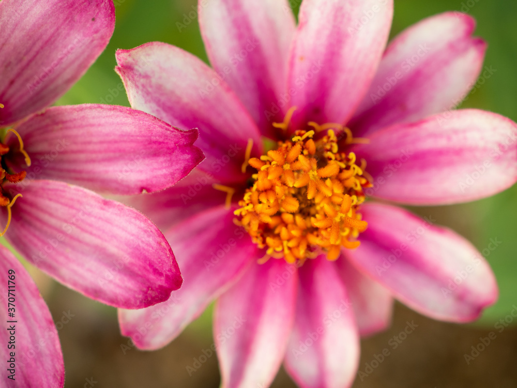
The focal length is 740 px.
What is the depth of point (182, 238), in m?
0.100
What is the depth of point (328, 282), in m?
0.106
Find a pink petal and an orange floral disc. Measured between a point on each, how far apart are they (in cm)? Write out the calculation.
Pink petal: pixel (107, 149), depth ≈ 9.1 cm
Orange floral disc: pixel (305, 199), depth ≈ 10.3 cm
Gap across the image ≈ 2.6 cm
Depth gap = 10.3 - 9.1 = 1.2 cm
Total distance = √(gap across the image² + depth gap²) = √(2.6² + 1.2²) = 2.9 cm
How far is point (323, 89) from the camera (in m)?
0.102
